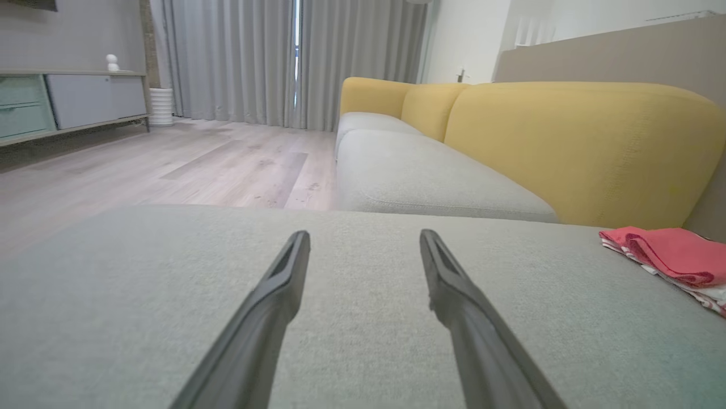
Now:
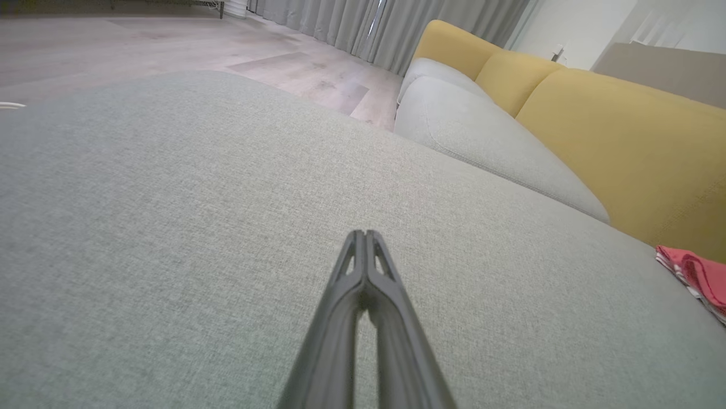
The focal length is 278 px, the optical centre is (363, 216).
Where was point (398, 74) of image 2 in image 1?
[332, 131]
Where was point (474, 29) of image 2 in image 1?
[385, 75]
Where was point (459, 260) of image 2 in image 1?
[382, 360]
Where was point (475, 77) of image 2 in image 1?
[399, 115]
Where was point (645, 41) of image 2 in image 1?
[527, 42]
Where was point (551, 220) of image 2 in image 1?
[485, 253]
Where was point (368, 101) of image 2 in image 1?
[310, 165]
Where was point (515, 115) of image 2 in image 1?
[442, 139]
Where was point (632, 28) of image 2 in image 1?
[512, 35]
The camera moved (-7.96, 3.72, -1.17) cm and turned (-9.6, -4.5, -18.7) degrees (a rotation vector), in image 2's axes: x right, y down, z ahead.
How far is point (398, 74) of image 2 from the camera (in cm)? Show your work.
Match in image 1: (332, 131)
Lens distortion: small
With the camera's turn undone = (332, 131) rotated by (9.6, 4.5, 18.7) degrees = (391, 75)
Shift in x = 391 - 398 = -7 px, too small to triangulate
Depth by eye ≈ 336.9 cm
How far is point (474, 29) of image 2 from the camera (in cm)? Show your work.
Match in image 1: (385, 75)
Lens distortion: small
With the camera's turn undone = (385, 75) rotated by (9.6, 4.5, 18.7) degrees = (468, 29)
Shift in x = 468 - 474 = -6 px, too small to triangulate
Depth by eye ≈ 302.8 cm
